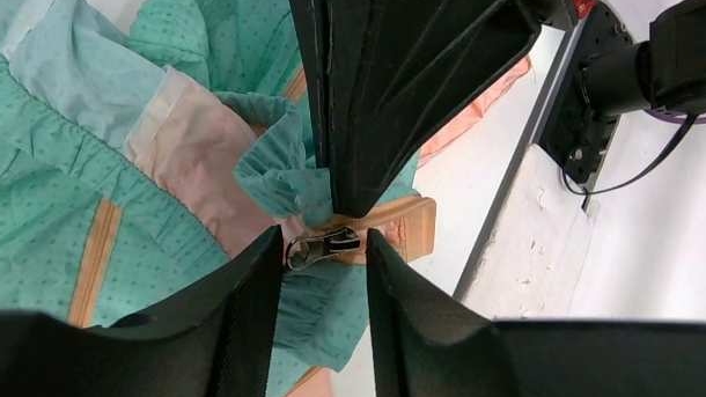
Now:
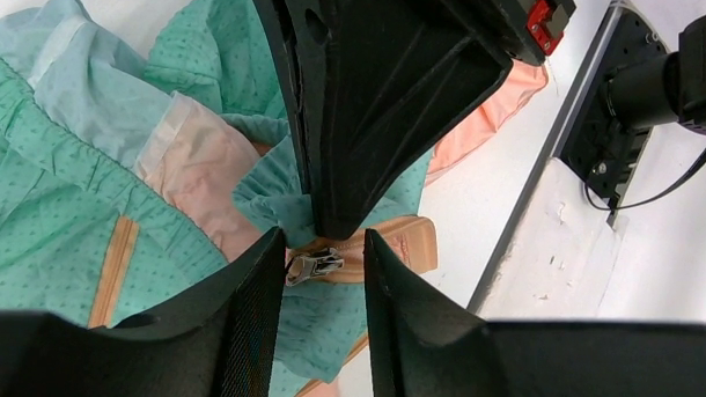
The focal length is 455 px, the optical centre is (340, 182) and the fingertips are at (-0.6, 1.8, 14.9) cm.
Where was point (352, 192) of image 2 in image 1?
[373, 165]
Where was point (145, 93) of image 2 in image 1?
[136, 65]
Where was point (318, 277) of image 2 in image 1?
[332, 257]
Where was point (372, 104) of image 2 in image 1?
[399, 69]
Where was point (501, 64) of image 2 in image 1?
[532, 28]
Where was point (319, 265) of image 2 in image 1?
[333, 245]
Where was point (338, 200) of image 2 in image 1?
[359, 174]
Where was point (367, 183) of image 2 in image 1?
[387, 155]
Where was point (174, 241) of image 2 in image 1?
[165, 229]
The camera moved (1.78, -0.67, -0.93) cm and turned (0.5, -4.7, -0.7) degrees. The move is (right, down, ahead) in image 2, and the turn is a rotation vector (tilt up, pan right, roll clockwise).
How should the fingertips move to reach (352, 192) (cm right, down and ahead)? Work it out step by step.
In image 1: (373, 165)
Lens distortion: small
With the camera's turn undone = (373, 165) rotated by (-0.5, 4.7, 0.7) degrees = (411, 169)
Shift in x = 411 - 352 = 59 px
Pixels from centre = 411 - 340 = 71 px
Depth = (focal length · move right - pixels from centre · move ahead) / shift = (455 · 1.78 - 71 · (-0.93)) / 59 = (809.9 - (-66.03)) / 59 = 875.93 / 59 = 14.8 cm
Right of the camera = (x - centre x) · depth / focal length = (352 - 340) · 14.8 / 455 = 0.4 cm
Down from the camera = (y - centre y) · depth / focal length = (192 - 182) · 14.8 / 455 = 0.3 cm
Offset = (right, down, depth) - fingertips = (0.4, 0.3, 14.8) - (-0.6, 1.8, 14.9) = (1.0, -1.5, -0.1) cm
If I closed now, would that point be between the fingertips? maybe
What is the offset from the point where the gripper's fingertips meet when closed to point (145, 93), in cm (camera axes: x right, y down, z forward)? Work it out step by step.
In image 1: (136, 65)
Lens distortion: small
With the camera's turn undone = (136, 65) rotated by (-0.5, 4.7, 0.7) degrees = (181, 71)
Shift in x = 181 - 145 = 36 px
Pixels from centre = 181 - 340 = -159 px
Depth = (focal length · move right - pixels from centre · move ahead) / shift = (455 · 1.78 - (-159) · (-0.93)) / 36 = (809.9 - 147.87) / 36 = 662.03 / 36 = 18.4 cm
Right of the camera = (x - centre x) · depth / focal length = (145 - 340) · 18.4 / 455 = -7.9 cm
Down from the camera = (y - centre y) · depth / focal length = (93 - 182) · 18.4 / 455 = -3.6 cm
Offset = (right, down, depth) - fingertips = (-7.9, -3.6, 18.4) - (-0.6, 1.8, 14.9) = (-7.3, -5.4, 3.5) cm
If I closed now, would that point be between the fingertips? no
